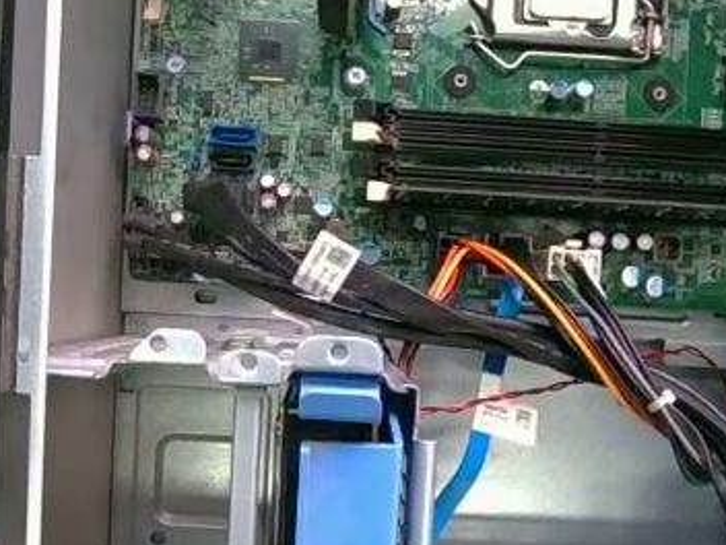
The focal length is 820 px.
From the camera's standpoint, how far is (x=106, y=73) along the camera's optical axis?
0.271 meters

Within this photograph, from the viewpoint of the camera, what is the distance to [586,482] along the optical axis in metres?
0.325

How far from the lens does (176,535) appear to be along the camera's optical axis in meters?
0.311

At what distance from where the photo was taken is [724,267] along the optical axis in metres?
0.313

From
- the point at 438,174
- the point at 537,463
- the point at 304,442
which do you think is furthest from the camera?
the point at 537,463

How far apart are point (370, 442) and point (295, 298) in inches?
3.37

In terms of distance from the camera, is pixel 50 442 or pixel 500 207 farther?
pixel 500 207

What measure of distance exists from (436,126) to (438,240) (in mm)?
43

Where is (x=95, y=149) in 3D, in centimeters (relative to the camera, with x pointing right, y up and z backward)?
(-8.5, 3.9, -26.0)

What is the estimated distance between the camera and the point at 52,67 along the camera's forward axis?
0.501 feet

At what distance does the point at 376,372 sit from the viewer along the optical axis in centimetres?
16.3

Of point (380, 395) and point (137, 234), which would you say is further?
point (137, 234)

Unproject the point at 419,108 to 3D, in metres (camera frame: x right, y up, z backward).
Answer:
(0.020, 0.059, -0.301)

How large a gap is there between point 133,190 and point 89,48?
0.060 m

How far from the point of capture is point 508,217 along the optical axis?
0.301m

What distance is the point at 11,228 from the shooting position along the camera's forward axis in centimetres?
14.8

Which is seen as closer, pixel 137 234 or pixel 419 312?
pixel 419 312

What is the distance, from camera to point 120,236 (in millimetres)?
299

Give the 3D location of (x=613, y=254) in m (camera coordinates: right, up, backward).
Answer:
(0.093, 0.006, -0.307)

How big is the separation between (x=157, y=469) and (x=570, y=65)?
0.219 m

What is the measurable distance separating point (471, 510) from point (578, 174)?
13.6 centimetres

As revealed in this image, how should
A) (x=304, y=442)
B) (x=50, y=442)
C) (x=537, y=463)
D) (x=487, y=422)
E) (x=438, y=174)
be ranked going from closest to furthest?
(x=304, y=442)
(x=50, y=442)
(x=487, y=422)
(x=438, y=174)
(x=537, y=463)

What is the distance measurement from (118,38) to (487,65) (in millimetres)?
132
